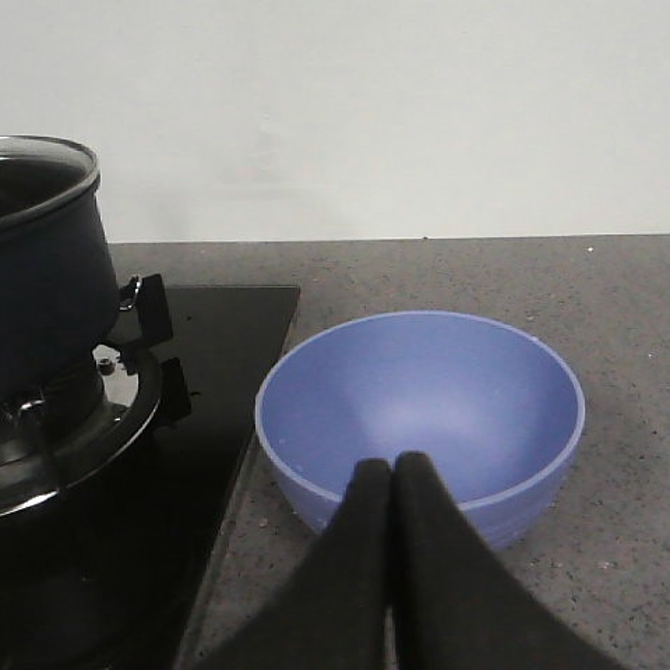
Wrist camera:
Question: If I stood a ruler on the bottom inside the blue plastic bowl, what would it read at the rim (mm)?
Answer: 66

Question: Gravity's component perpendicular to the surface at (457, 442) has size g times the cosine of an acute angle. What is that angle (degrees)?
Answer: 8

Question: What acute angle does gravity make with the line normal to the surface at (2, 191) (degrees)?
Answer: 7

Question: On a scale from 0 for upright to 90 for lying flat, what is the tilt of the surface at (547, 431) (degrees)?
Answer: 18

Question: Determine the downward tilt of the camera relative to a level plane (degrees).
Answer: 32

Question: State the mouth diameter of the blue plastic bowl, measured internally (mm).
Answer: 143

